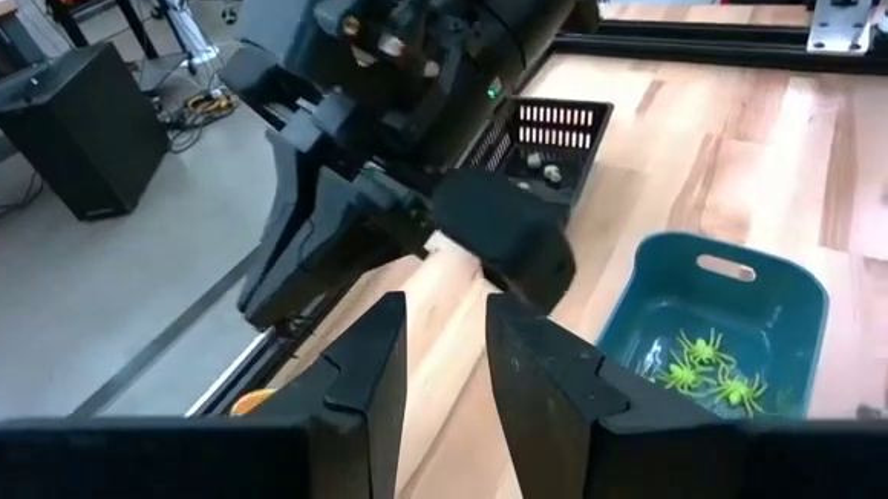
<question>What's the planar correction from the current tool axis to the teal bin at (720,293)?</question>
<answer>20.3 cm to the right / 9.9 cm down</answer>
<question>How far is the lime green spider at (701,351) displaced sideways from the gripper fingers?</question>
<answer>18.5 cm to the right</answer>
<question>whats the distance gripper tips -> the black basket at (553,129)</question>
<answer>44.2 cm</answer>
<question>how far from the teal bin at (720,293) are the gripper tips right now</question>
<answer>30.2 cm</answer>
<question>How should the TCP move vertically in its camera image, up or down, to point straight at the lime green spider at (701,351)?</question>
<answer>down</answer>
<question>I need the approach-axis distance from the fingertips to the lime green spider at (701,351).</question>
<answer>17.9 cm</answer>
